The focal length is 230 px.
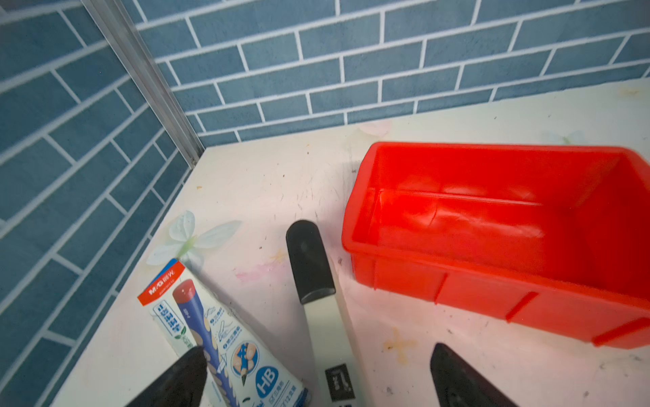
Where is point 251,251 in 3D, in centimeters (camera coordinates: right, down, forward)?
(-7.8, 4.0, 26.5)

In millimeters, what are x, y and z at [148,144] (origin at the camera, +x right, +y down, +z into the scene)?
(-291, -112, 387)

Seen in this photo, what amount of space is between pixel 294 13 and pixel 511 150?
0.319m

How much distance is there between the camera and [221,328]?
0.637ft

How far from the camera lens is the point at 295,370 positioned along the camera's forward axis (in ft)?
0.584

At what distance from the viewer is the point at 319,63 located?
1.193 feet

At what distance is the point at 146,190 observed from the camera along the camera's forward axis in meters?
0.376

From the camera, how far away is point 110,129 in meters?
0.327

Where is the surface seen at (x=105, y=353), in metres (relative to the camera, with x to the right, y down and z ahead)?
(-0.204, 0.124, 0.217)

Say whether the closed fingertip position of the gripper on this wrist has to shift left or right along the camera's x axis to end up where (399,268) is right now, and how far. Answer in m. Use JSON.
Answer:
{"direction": "right", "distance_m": 0.058}

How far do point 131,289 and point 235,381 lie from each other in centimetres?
18.4

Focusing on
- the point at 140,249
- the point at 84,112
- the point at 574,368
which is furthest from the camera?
the point at 140,249

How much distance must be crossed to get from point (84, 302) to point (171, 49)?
35.9 centimetres

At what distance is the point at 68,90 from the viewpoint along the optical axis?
0.281m

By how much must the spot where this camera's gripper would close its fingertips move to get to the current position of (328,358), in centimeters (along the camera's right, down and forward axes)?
(0.7, 3.2, 4.6)

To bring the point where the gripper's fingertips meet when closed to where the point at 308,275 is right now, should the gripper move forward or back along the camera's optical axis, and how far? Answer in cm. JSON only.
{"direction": "forward", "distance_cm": 6.9}

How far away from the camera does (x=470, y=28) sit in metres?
0.321

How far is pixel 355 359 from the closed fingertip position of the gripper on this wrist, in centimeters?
6.0

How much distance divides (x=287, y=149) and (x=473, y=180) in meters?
0.273

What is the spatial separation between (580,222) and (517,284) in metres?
0.146

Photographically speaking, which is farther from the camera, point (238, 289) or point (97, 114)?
point (97, 114)

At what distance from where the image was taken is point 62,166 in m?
0.268

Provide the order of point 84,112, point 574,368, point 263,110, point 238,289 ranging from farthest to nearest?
1. point 263,110
2. point 84,112
3. point 238,289
4. point 574,368

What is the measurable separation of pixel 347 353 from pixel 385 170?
177 millimetres

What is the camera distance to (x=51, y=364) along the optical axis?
24.2 centimetres

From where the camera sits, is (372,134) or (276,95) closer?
(372,134)
